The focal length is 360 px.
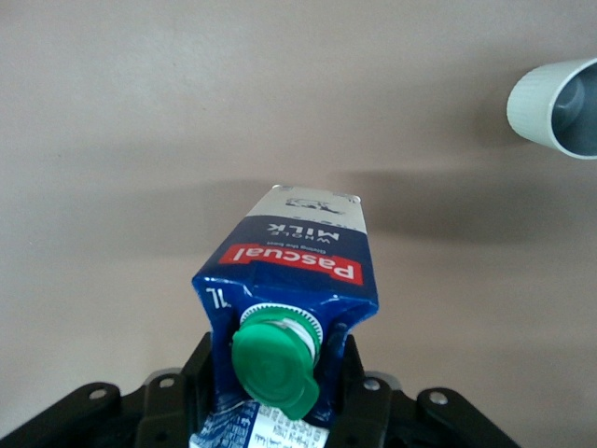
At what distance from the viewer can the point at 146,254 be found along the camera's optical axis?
51.4cm

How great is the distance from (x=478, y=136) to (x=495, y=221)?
0.106 metres

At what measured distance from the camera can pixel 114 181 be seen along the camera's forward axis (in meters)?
0.478

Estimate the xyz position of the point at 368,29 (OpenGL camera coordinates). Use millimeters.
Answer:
(71, 208, -377)

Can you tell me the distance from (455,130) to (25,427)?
0.425 metres

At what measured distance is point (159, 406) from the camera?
10.1 cm

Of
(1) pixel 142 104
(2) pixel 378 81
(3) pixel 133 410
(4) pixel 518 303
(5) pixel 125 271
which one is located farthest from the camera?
(5) pixel 125 271

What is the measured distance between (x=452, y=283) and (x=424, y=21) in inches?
12.23

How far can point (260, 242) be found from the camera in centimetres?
15.5

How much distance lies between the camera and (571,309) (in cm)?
46.2

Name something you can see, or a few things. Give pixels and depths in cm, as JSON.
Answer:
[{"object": "blue carton", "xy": [294, 257], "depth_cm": 14.4}]

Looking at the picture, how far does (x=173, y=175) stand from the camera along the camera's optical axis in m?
0.464

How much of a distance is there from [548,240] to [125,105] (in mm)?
539

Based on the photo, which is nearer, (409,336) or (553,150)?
(553,150)

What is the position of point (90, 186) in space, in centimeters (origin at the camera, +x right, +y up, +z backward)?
(-28.5, 5.7, -48.5)

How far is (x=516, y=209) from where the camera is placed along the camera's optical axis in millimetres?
425

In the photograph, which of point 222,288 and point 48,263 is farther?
point 48,263

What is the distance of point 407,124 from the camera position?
1.333 feet
